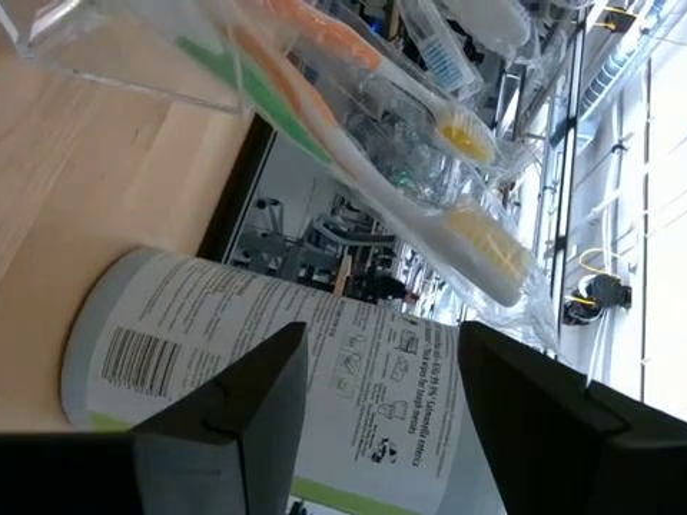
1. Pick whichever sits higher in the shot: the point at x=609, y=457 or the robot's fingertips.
the robot's fingertips
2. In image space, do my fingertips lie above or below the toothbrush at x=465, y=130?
below
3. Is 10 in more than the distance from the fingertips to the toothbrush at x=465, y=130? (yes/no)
yes
